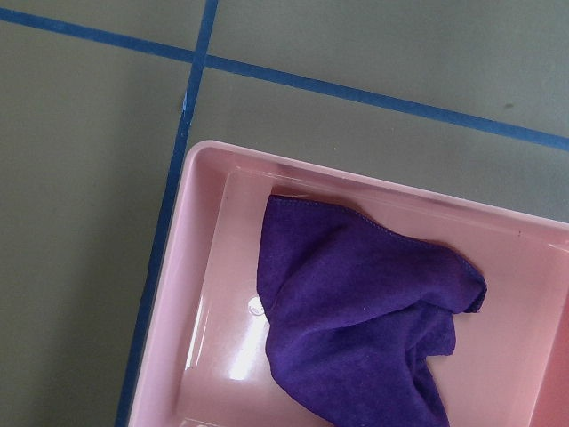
So is the crumpled purple cloth at x=356, y=302 further from the camera than 400 mm, would you say? Write 1 for yes and 0 for no.

0

Say which is nearer to the lens: the spot at pixel x=157, y=391 or the pink bin at x=213, y=267.

the spot at pixel x=157, y=391

Find the depth of the spot at pixel x=99, y=294. Roughly is fine.

roughly 361 mm

Is the camera closer to the spot at pixel x=364, y=306 than to the spot at pixel x=14, y=290? Write 1 for yes and 0 for no.

1

What's the straight distance from the crumpled purple cloth at x=356, y=302 over to the spot at pixel x=226, y=15? Roughly is fine.

roughly 258 mm

what is distance of the spot at pixel x=115, y=290 to the camera
Roughly is fine.

roughly 360 mm

What's the camera's distance to the spot at pixel x=38, y=237? Roughly is fine.

roughly 358 mm

Let me check the distance from the spot at pixel x=14, y=290 to the pink bin at x=213, y=267. Roughly is fine.

roughly 179 mm

